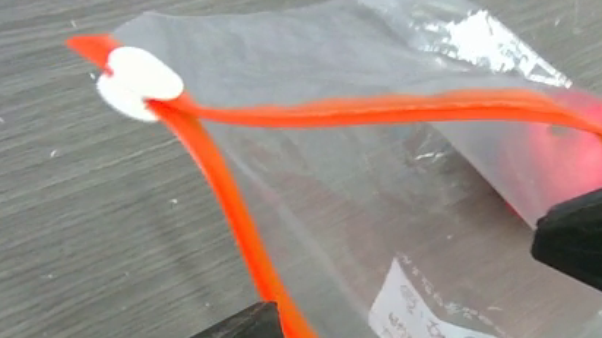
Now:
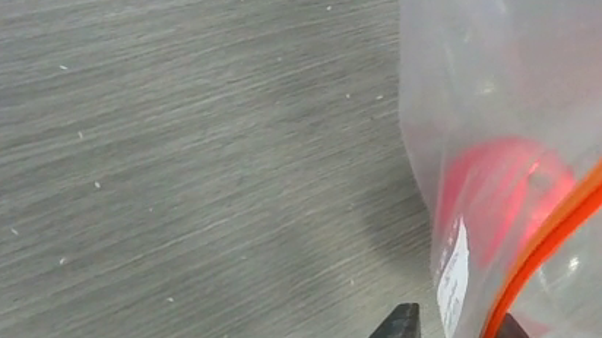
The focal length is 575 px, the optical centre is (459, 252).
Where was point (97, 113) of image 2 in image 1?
[91, 3]
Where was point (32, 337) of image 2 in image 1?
[19, 234]
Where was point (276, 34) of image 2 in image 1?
out of view
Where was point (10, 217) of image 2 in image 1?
out of view
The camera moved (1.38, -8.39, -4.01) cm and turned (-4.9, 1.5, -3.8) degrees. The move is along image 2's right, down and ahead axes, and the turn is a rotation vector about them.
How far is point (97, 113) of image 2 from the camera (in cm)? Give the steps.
In image 1: (91, 3)
Lens distortion: too large to triangulate
Depth by eye: about 30.2 cm
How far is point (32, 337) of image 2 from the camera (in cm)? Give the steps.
In image 1: (19, 234)
Lens distortion: too large to triangulate
Depth by eye: about 28.0 cm
